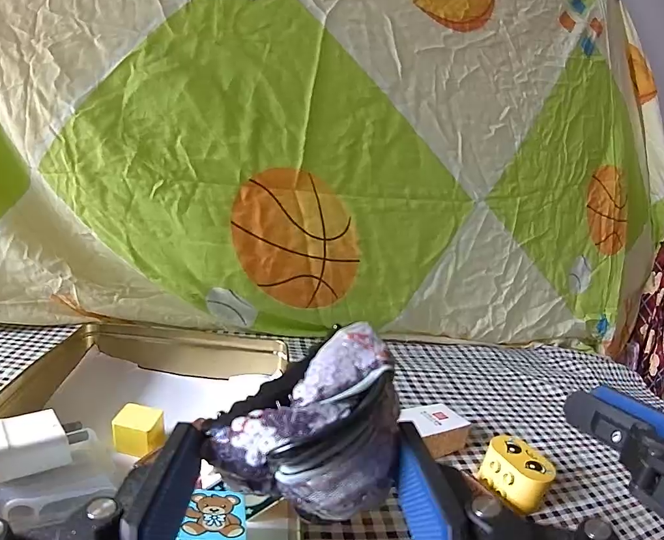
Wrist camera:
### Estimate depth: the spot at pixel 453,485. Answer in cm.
8.0 centimeters

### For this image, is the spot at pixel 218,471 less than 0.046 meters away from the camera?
nope

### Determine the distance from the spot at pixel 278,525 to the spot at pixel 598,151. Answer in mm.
708 millimeters

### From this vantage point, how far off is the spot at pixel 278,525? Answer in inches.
7.4 inches

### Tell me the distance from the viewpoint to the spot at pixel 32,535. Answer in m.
0.051 meters

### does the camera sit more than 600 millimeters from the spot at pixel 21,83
nope

